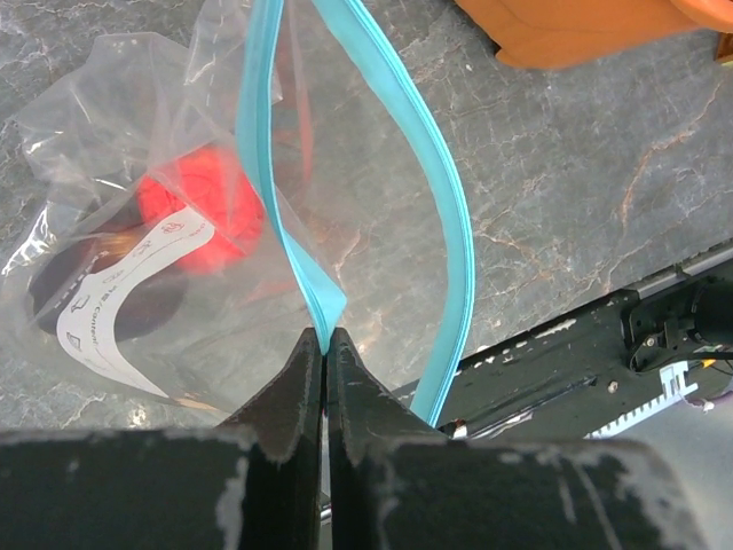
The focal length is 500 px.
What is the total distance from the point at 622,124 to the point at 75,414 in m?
0.501

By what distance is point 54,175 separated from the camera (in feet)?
0.955

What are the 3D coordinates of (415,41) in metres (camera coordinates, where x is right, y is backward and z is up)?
(0.036, -0.375, 0.175)

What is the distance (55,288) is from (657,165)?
51.5 cm

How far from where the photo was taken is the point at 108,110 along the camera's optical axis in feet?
0.982

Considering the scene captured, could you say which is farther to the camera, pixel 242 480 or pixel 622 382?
pixel 622 382

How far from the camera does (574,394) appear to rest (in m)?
0.465

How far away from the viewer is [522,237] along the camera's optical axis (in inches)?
16.90

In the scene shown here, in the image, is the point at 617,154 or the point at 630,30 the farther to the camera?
the point at 617,154

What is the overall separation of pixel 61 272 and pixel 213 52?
0.563 ft

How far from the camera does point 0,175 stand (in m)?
0.280

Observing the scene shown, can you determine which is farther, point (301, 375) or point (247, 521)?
point (301, 375)

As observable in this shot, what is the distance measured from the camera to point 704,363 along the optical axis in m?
0.532

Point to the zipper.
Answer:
[434, 172]

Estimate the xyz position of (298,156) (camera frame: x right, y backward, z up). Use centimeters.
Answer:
(-4.9, -34.9, 8.4)

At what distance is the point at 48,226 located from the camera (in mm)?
293

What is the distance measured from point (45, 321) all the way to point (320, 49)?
0.258 meters

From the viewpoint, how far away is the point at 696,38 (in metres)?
0.485
